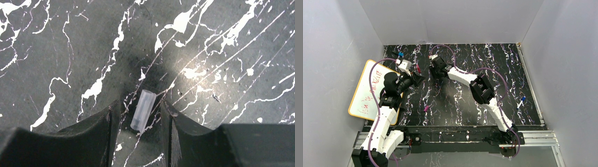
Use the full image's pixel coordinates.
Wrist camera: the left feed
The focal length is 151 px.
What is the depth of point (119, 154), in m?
0.17
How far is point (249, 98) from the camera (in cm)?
14.5
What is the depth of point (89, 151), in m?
0.07
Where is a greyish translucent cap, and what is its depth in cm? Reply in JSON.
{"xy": [143, 109], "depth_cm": 14.7}
